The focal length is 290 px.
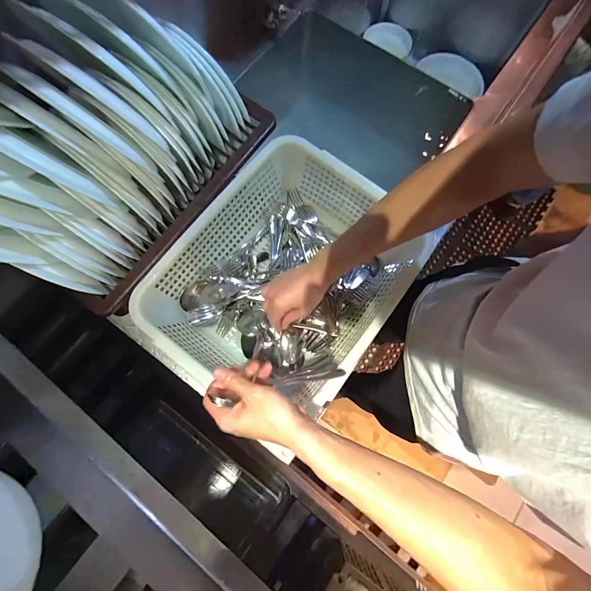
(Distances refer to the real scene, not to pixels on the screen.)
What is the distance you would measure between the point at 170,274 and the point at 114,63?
292 mm

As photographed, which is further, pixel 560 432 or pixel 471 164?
pixel 471 164

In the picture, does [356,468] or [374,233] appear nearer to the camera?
[356,468]

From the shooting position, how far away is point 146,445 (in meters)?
0.575

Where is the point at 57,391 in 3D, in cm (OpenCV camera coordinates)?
(-25.3, 10.2, 30.4)

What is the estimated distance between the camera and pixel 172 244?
483mm

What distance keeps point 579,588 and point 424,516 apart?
105 mm

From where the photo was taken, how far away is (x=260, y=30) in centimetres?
74.0

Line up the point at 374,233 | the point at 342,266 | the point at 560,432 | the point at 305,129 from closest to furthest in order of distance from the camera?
the point at 560,432 → the point at 374,233 → the point at 342,266 → the point at 305,129

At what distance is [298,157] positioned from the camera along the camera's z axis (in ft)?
1.747

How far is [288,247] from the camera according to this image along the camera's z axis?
22.76 inches

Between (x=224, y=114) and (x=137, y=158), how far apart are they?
17.7cm

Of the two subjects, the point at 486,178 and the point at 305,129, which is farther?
the point at 305,129

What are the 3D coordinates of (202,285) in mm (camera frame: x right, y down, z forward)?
(-183, -19, 561)

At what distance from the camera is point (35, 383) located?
0.972ft

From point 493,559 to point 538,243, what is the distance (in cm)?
62.1

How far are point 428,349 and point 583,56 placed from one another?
1.394m

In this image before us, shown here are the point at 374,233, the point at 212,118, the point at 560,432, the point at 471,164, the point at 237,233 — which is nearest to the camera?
the point at 560,432

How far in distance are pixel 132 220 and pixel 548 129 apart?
0.526 metres

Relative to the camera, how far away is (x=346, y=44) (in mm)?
714

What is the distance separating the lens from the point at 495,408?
0.924 ft

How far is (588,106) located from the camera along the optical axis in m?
0.212

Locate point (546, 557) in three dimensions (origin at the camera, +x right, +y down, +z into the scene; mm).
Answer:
(214, 223, 245)
